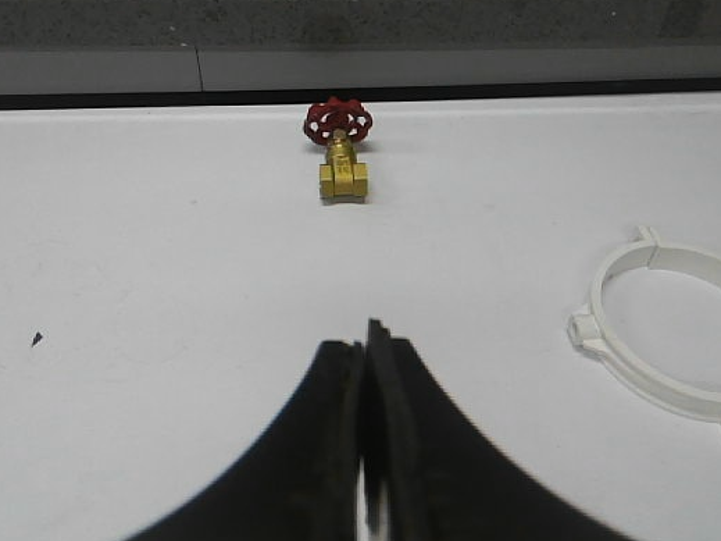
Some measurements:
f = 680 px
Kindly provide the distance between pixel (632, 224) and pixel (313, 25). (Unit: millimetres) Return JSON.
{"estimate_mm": 276}

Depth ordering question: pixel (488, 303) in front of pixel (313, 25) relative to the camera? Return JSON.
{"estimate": true}

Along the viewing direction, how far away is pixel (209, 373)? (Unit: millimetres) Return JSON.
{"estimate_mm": 389}

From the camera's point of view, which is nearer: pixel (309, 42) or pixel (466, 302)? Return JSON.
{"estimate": "pixel (466, 302)"}

